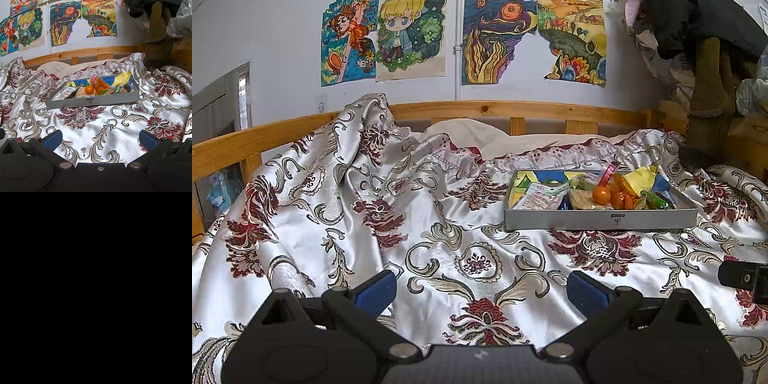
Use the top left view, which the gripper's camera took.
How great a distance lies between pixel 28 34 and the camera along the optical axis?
784 millimetres

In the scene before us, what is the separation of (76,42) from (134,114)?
747 millimetres

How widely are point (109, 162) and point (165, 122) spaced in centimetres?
18.0

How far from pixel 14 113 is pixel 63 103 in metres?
0.211

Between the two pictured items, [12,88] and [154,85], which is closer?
[154,85]

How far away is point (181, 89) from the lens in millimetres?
349

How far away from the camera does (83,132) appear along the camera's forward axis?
301mm

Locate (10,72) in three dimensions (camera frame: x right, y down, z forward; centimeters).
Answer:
(-55.3, -16.1, 61.7)

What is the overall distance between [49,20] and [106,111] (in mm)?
860

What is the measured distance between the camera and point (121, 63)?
763 mm

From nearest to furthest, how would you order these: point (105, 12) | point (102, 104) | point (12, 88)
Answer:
point (102, 104) < point (12, 88) < point (105, 12)

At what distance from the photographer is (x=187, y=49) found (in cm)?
39.5

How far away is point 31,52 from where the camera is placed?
0.846 metres

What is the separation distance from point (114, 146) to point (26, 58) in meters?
0.992

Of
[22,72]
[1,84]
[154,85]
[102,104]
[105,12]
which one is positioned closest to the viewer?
[102,104]

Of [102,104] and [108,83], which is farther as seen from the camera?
[108,83]

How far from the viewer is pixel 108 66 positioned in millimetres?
736

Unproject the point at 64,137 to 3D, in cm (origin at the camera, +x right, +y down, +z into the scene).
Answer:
(-8.5, 10.9, 29.0)

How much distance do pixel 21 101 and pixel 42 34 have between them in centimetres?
64.1

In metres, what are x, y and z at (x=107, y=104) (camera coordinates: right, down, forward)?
(0.039, 0.031, 0.410)

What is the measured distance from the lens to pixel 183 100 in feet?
1.073

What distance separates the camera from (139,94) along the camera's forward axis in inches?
17.51

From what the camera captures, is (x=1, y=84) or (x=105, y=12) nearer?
(x=1, y=84)
